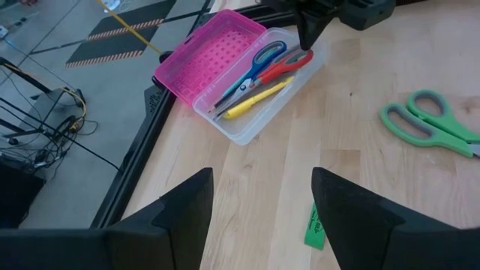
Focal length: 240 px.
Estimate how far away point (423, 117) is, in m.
0.290
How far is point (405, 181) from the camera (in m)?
0.268
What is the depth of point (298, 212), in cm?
29.4
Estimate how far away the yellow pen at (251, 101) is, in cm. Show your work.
Real size ≈ 13.0 cm
Edge pixels: (224, 118), (292, 78)
Apparent size = √((292 - 224)² + (118 - 78)²) = 79 px
Depth = focal length · real size / apparent size = 240 · 13.0 / 79 = 39.5 cm
